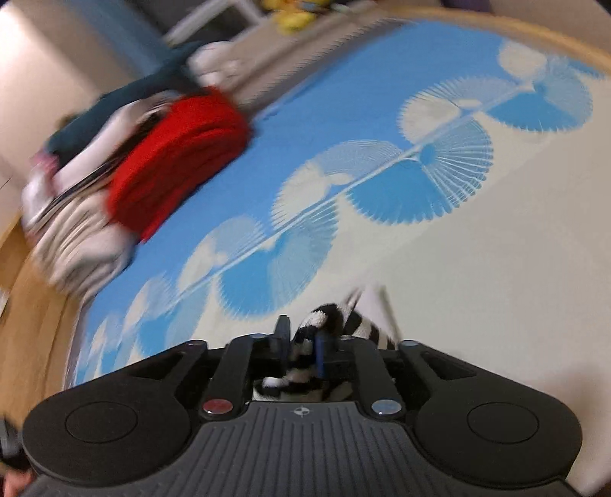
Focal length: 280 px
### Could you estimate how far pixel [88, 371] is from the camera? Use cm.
76.1 centimeters

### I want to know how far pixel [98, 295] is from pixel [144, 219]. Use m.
0.481 meters

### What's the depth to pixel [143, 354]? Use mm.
586 millimeters

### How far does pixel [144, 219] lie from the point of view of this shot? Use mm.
918 millimeters

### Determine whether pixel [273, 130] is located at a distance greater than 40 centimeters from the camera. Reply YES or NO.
YES

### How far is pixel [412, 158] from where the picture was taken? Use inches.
17.1 inches

